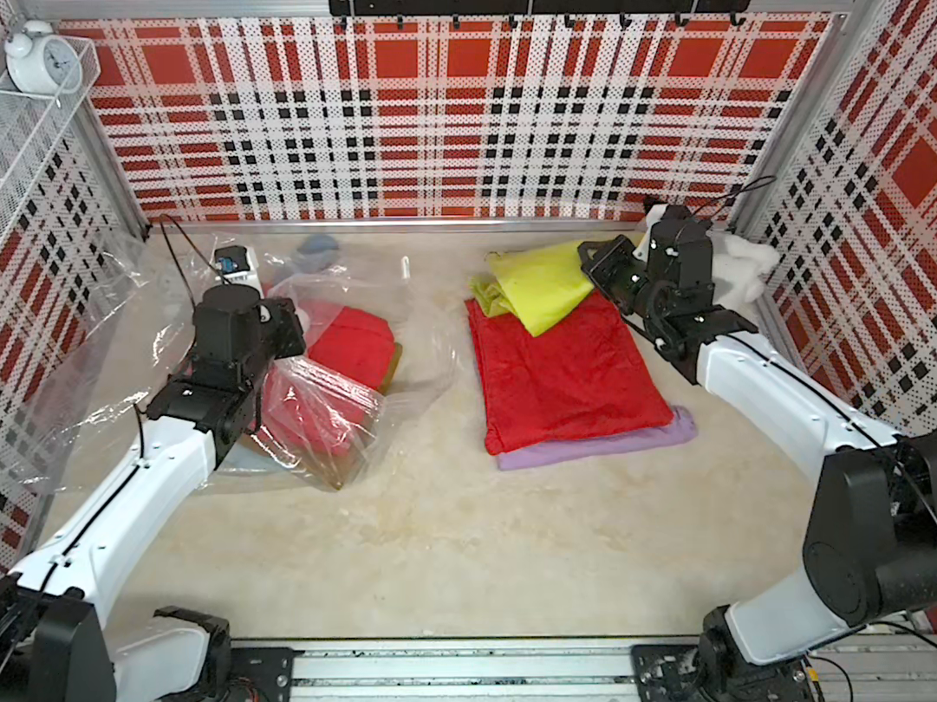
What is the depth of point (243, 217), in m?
1.29
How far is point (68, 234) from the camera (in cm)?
104.9
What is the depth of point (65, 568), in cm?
43.6
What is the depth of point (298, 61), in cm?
101.4
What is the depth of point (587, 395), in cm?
95.5
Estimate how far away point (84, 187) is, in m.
1.11
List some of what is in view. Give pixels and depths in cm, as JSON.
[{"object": "clear plastic vacuum bag", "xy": [380, 360], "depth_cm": 97.2}, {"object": "purple folded trousers", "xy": [533, 457], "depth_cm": 90.9}, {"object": "brown folded trousers", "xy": [337, 473], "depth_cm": 83.1}, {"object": "white alarm clock", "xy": [45, 62], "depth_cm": 81.7}]
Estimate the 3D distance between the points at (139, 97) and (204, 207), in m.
0.26
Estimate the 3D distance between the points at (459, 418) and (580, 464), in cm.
18.8
